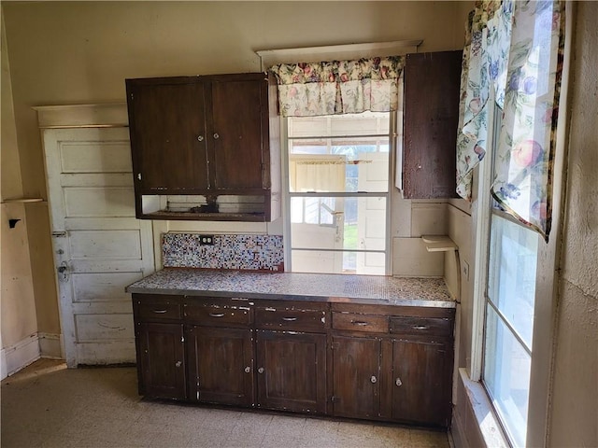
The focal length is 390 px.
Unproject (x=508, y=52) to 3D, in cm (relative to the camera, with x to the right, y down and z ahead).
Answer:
(67, -54, 122)

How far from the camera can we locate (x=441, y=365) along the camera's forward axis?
7.66 feet

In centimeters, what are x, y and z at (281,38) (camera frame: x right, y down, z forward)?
(-12, -134, 277)

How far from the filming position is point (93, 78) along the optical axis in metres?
3.04

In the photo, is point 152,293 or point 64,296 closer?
point 152,293

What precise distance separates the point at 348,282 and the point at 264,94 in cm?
140

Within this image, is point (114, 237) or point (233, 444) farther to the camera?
point (114, 237)

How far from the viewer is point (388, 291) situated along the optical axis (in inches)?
98.0

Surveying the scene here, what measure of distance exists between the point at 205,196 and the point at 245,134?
639 millimetres

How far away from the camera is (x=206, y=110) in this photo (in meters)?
2.62

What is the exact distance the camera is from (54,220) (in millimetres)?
3170

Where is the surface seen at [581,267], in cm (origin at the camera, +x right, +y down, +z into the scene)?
(66, 10, 90)

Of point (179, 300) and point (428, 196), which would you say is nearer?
point (428, 196)

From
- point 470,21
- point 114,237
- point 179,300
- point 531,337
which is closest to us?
point 531,337

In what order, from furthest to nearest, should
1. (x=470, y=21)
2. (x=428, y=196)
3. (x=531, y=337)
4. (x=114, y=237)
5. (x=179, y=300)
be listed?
(x=114, y=237) > (x=179, y=300) > (x=428, y=196) > (x=470, y=21) > (x=531, y=337)

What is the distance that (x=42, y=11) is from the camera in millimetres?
3008

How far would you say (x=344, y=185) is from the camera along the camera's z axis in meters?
2.86

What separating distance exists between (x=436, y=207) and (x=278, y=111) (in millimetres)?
1315

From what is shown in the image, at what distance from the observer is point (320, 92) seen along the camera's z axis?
268 cm

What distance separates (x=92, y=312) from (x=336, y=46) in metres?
2.88

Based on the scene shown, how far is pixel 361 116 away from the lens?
278cm

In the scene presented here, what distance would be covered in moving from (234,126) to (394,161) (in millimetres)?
1142

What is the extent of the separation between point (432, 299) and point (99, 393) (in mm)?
2524
